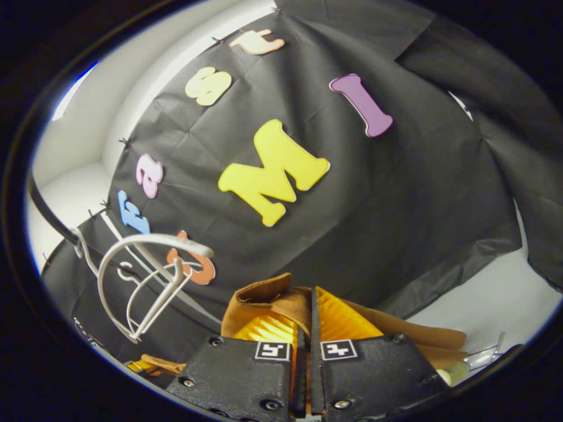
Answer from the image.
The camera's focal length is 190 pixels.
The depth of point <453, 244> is 61.9 centimeters.
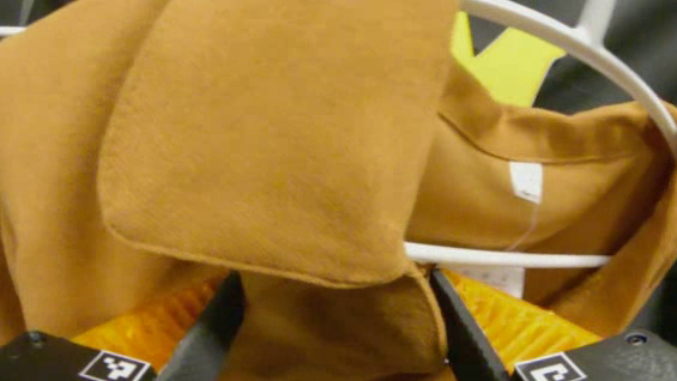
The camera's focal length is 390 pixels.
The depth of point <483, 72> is 58.4 centimeters.
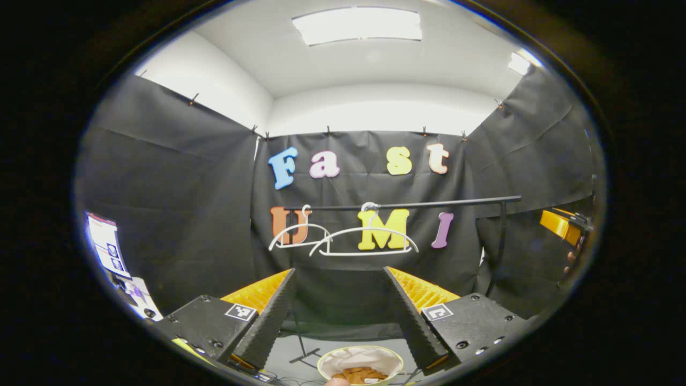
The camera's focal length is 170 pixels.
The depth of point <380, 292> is 96.4 centimeters.
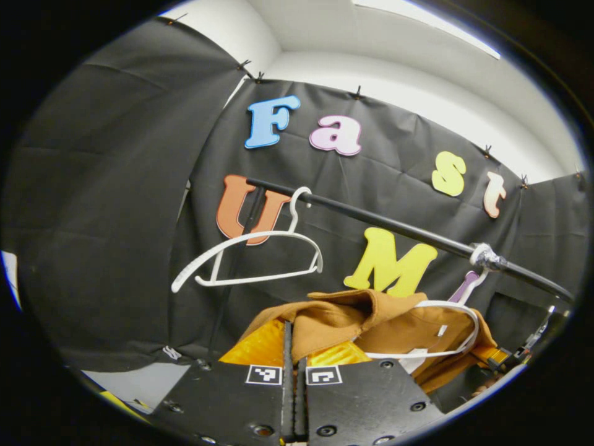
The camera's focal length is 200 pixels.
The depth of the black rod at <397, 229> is 23.7 centimeters.
